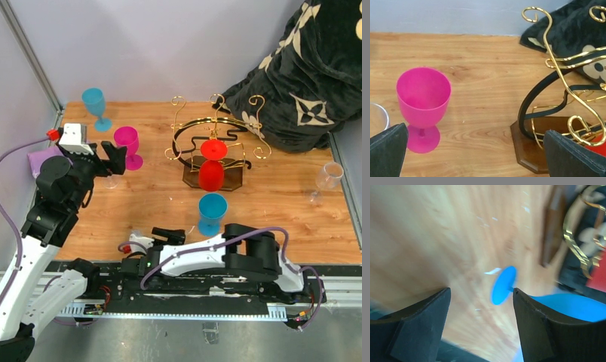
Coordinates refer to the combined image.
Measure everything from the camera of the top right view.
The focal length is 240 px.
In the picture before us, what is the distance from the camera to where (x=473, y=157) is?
19.36 inches

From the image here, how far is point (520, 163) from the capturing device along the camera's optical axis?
0.505m

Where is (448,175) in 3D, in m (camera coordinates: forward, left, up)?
(0.455, 0.075, -0.168)

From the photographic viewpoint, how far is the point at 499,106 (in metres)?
0.592

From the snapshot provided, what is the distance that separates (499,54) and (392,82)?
1.011 feet

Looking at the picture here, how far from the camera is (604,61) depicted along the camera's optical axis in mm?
615

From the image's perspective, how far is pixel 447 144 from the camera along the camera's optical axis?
496mm

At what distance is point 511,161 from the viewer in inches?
19.94

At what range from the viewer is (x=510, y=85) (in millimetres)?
641

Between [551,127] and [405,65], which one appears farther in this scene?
[405,65]

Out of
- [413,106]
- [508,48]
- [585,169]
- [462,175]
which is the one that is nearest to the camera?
[585,169]

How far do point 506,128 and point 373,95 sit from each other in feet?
1.007

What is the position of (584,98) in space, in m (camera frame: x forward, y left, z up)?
(0.679, -0.266, -0.029)

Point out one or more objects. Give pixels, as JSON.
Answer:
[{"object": "rack", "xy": [571, 85]}]

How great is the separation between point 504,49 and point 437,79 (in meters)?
0.363

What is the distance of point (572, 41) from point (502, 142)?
13.27 inches

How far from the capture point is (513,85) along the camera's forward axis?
2.113 feet

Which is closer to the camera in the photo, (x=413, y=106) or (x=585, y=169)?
(x=585, y=169)
